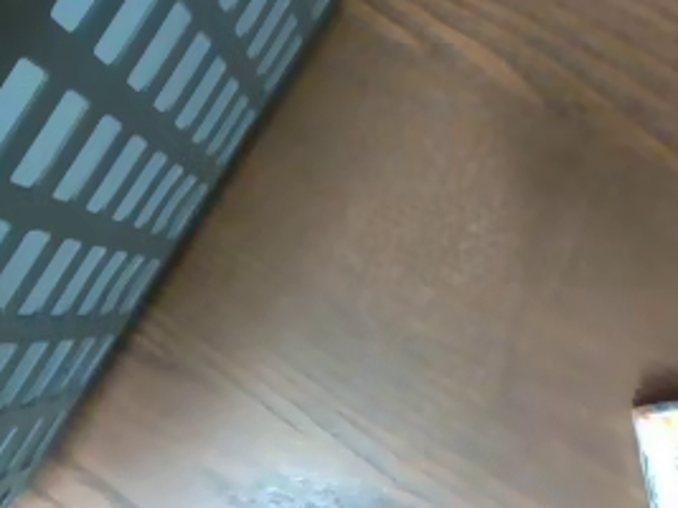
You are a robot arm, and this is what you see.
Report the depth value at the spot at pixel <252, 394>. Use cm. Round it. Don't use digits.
Thirty-eight centimetres.
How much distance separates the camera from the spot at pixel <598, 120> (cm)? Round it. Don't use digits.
Thirty-seven centimetres.
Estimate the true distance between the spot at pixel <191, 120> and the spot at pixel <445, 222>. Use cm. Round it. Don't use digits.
Thirteen centimetres.
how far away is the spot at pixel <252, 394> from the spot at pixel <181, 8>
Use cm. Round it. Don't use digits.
Nineteen centimetres.
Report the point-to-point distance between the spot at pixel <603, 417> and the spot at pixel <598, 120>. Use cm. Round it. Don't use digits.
Thirteen centimetres.
